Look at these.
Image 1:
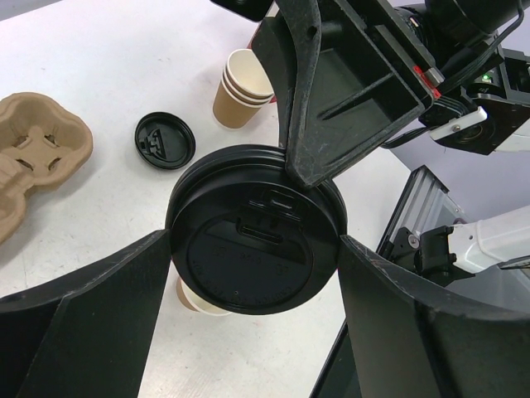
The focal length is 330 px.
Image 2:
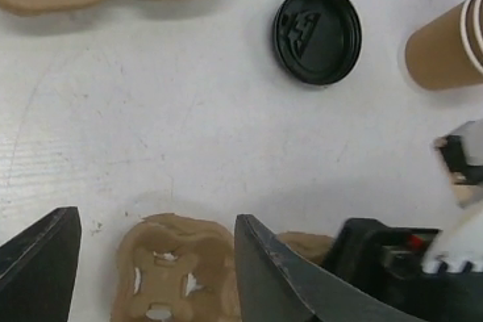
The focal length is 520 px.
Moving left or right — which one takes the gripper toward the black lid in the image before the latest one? left
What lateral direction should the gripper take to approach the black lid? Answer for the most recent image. right
